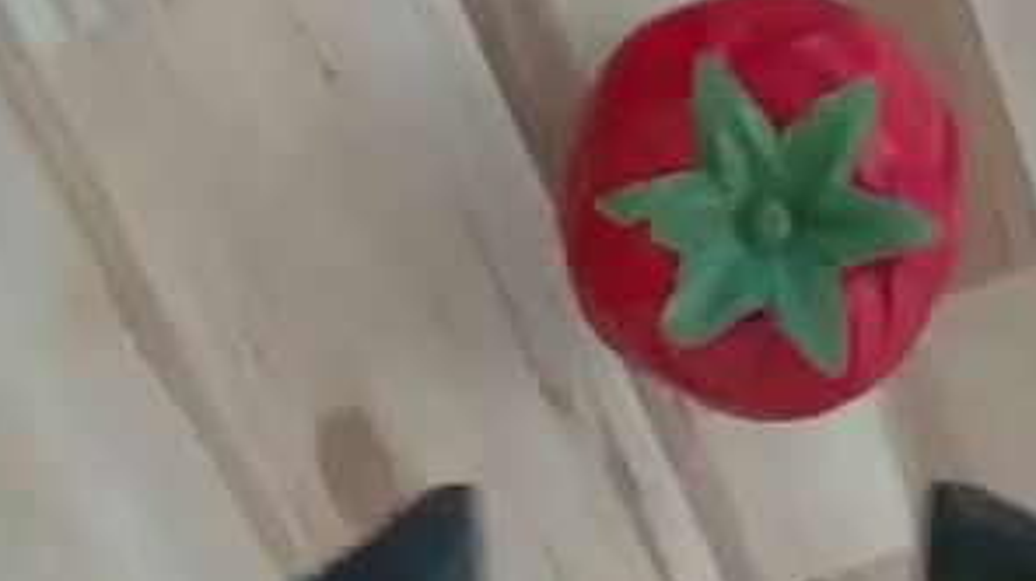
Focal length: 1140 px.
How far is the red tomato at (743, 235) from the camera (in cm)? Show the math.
True span ≈ 6.2 cm
Edge pixels: (671, 381), (856, 12)
Span in pixels = √((856 - 671)² + (381 - 12)²) = 413 px
Depth = focal length × true span / span in pixels = 1140 × 6.2 / 413 = 17.1 cm
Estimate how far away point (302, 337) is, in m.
0.244
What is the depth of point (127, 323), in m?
0.248
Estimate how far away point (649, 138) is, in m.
0.164
